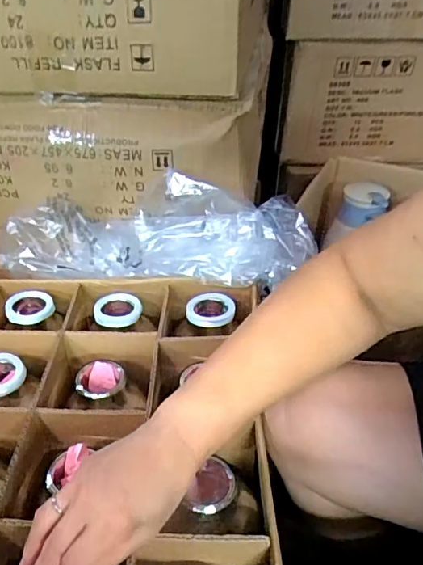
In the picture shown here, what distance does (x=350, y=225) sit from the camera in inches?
41.43

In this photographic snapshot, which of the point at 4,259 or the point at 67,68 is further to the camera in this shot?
the point at 4,259

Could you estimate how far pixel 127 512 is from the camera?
0.326 metres

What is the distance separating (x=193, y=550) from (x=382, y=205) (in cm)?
81.6

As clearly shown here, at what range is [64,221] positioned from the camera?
664mm

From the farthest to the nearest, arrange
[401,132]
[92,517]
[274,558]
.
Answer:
1. [401,132]
2. [274,558]
3. [92,517]

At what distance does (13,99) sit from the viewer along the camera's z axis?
2.126 ft

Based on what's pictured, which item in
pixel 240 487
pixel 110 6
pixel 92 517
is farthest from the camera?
pixel 110 6

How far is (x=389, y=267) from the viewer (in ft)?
1.177

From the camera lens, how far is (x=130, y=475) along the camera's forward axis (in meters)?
0.341

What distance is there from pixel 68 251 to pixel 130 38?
11.25 inches

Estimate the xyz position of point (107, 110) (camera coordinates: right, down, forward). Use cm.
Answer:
(-13.5, -22.2, 65.2)

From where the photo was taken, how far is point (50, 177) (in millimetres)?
685

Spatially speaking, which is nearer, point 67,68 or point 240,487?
point 240,487

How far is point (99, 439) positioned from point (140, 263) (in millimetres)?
246

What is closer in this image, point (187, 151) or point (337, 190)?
point (187, 151)

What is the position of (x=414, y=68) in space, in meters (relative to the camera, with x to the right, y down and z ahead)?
(0.438, -0.465, 1.168)

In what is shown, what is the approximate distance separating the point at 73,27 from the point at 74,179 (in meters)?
0.186

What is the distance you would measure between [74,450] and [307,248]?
1.371 feet

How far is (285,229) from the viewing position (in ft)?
2.343

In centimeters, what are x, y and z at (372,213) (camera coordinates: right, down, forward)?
(31.5, -13.4, 104.2)

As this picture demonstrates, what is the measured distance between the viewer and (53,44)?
578mm

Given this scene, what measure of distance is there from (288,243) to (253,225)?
0.108 meters
